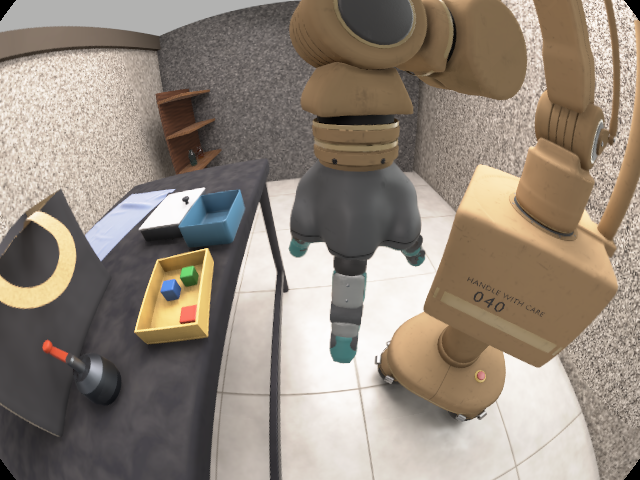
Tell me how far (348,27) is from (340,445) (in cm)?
104.2

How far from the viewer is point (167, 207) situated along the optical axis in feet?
1.676

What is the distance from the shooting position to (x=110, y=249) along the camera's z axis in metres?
0.456

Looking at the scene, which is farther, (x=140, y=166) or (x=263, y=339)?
(x=140, y=166)

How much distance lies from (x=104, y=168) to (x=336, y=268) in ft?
6.273

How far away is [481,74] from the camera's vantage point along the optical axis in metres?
0.098

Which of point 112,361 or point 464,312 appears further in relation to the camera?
point 464,312

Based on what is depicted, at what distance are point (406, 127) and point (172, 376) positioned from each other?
270.2 centimetres

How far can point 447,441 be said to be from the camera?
0.574 metres

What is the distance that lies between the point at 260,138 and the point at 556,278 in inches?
98.10

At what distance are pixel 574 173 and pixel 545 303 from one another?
0.737 ft

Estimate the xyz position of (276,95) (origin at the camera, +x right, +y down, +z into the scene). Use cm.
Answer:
(-42.6, -141.7, 196.2)

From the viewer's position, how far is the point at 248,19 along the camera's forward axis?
56.18 inches

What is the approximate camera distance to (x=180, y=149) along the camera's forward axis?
1758 millimetres

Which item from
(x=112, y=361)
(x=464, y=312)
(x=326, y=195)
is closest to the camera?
(x=326, y=195)

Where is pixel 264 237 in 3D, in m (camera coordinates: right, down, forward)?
(-0.413, -0.019, 1.704)

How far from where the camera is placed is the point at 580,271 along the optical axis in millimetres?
197

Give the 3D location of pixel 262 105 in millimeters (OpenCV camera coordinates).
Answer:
(-572, -1337, 2010)

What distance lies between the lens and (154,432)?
0.522 feet

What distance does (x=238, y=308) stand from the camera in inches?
47.22

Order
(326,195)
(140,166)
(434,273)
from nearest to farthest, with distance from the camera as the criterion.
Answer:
(326,195)
(434,273)
(140,166)

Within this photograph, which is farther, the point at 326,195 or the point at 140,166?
the point at 140,166

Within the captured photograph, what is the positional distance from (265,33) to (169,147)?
1.387 meters
